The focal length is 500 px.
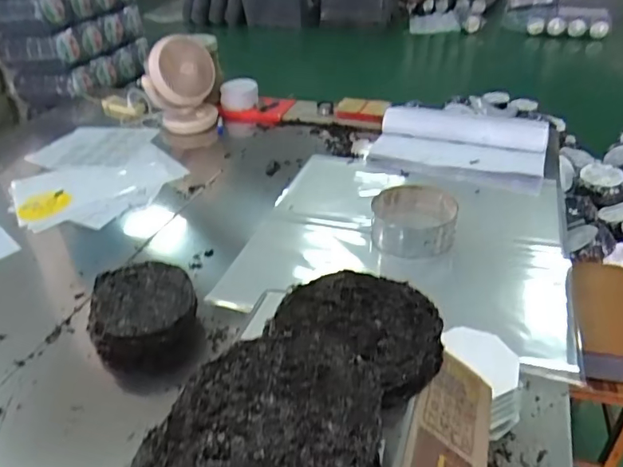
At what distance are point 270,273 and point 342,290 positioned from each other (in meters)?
0.618

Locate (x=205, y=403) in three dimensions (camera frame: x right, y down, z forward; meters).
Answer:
(-0.104, 0.167, 0.492)

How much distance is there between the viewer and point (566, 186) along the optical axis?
208.5cm

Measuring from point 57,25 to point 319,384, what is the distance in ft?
8.344

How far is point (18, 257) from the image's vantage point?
49.92 inches

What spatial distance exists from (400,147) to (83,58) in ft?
6.159

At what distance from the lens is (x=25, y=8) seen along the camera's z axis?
92.55 inches

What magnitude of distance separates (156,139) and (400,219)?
103.1cm

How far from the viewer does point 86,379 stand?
94.8 cm

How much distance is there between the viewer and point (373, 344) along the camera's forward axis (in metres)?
0.582

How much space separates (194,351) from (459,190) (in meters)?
0.839

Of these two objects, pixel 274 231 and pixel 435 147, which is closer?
pixel 274 231

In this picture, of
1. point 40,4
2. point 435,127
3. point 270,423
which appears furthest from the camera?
point 40,4

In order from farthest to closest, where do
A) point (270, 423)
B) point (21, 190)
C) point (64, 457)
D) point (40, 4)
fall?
1. point (40, 4)
2. point (21, 190)
3. point (64, 457)
4. point (270, 423)

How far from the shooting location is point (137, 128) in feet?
6.127

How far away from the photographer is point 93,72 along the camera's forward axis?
2.609m

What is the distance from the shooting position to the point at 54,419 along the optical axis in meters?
0.877

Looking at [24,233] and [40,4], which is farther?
[40,4]

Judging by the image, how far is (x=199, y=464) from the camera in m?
0.435

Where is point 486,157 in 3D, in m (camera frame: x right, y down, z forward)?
(0.532, -0.232, 1.524)

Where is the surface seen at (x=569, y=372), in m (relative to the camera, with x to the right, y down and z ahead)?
(0.449, 0.242, 0.872)

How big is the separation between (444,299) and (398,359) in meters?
0.659

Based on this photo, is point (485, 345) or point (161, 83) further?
point (161, 83)
